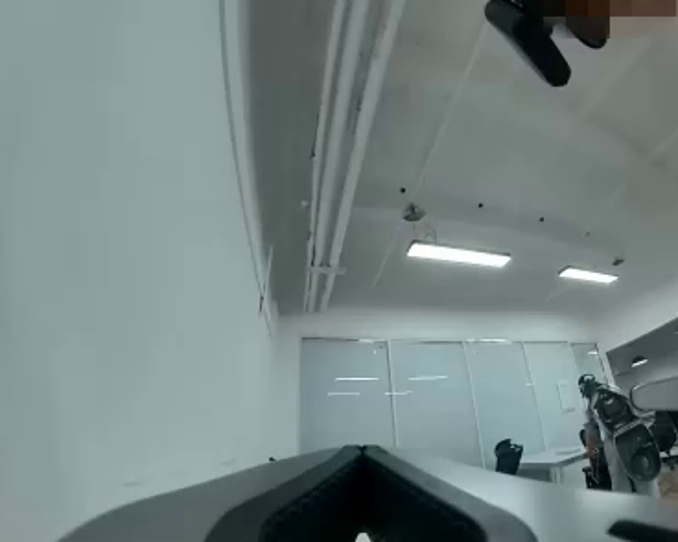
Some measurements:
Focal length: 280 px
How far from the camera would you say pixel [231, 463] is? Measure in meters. 1.045 m.
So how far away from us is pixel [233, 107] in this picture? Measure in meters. 0.942 m.
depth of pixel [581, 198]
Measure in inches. 122.6 in.
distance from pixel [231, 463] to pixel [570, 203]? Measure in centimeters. 472.2 cm.
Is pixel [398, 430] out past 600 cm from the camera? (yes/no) No.
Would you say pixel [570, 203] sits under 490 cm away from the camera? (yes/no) Yes.
